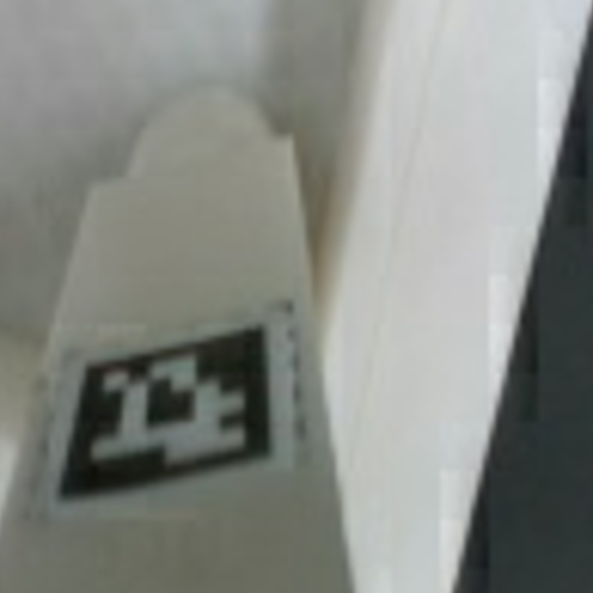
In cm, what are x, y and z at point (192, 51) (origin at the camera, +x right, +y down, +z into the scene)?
(-1.8, -2.4, 17.1)

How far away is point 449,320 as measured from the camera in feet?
0.502

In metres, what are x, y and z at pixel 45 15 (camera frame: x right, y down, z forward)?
(-0.044, -0.028, 0.168)

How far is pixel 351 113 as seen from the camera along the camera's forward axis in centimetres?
15.2

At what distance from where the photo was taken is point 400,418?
15.6 cm

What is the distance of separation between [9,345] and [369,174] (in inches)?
2.78

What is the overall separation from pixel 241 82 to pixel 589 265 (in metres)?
0.067

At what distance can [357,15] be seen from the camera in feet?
0.560

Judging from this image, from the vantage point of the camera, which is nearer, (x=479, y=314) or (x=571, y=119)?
(x=479, y=314)

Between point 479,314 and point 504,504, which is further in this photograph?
point 504,504

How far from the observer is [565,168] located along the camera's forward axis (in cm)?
18.0

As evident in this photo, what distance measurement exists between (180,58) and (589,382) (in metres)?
0.084

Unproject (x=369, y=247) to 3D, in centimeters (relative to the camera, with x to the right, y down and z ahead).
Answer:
(1.1, -0.4, 15.0)

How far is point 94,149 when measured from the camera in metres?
0.173

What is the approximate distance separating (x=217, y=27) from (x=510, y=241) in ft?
0.179

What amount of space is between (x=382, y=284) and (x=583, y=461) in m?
0.060

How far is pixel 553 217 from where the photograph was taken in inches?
7.13

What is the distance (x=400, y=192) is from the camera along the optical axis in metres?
0.149

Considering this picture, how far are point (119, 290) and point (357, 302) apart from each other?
5.0 centimetres

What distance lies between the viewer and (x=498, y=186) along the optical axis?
149 millimetres
